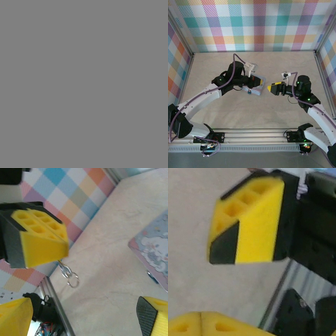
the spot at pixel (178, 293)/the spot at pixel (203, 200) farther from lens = the spot at pixel (203, 200)
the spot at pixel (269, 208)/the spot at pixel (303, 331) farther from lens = the spot at pixel (303, 331)
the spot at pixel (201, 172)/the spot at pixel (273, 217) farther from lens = the spot at pixel (201, 172)
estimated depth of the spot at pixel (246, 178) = 195 millimeters
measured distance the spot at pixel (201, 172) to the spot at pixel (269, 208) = 375 millimeters
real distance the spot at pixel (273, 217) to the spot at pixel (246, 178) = 30 millimeters
